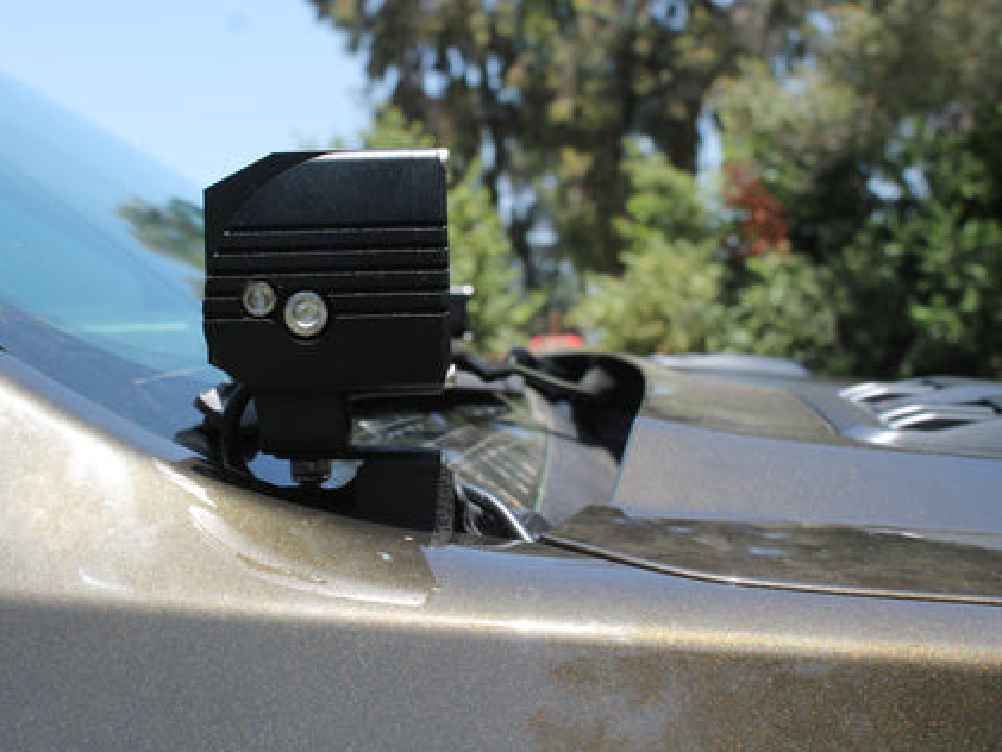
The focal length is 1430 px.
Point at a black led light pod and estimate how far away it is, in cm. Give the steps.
Pixel: (329, 303)
Endpoints: (324, 155), (358, 503)
Apparent size = √((358 − 324)² + (503 − 155)²) = 350 px
Real size ≈ 11.0 cm
Depth = focal length × real size / apparent size = 1430 × 11.0 / 350 = 44.9 cm
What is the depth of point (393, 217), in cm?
45.1
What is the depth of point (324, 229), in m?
0.451
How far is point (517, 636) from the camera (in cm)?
43.8
